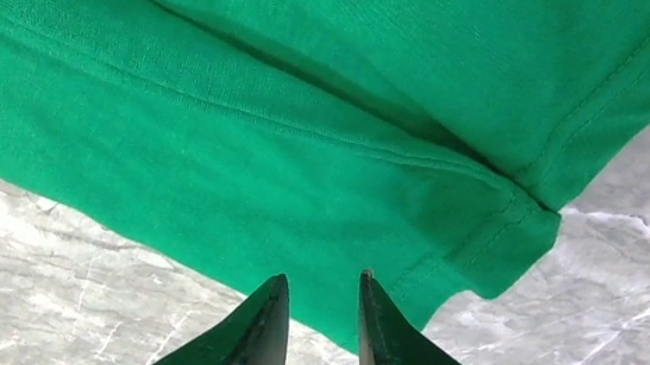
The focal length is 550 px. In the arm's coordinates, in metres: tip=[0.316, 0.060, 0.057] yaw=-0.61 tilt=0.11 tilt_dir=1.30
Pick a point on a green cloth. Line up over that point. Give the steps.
Green cloth: pixel (316, 84)
Going straight down, the gripper lands at: (331, 186)
Gap right in the picture ≈ -0.003 m
Gap up in the picture ≈ 0.036 m
Picture right, in the arm's axes = (cos(yaw), sin(yaw)) = (cos(-0.61), sin(-0.61)) = (0.820, -0.573)
Picture up, in the arm's axes = (-sin(yaw), cos(yaw)) = (0.573, 0.820)
Move = gap right × picture right + gap up × picture up = -0.003 × (0.820, -0.573) + 0.036 × (0.573, 0.820) = (0.018, 0.031) m
Target = tip + move = (0.316, 0.060) + (0.018, 0.031) = (0.334, 0.091) m
Distance to move = √(0.018² + 0.031²) = 0.036 m
Already lined up (within 0.02 m)? 0.036 ≥ 0.02, so no
